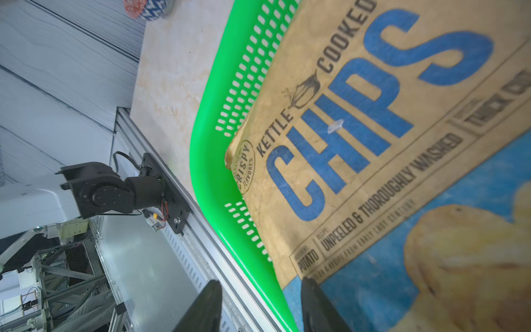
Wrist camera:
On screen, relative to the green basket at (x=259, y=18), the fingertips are lower.
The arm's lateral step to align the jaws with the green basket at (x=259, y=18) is 0.4 cm to the left.
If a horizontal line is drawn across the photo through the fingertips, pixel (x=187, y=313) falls below it.
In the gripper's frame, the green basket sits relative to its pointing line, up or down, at 12.6 cm up.
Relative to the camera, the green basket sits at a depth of 14.8 cm.
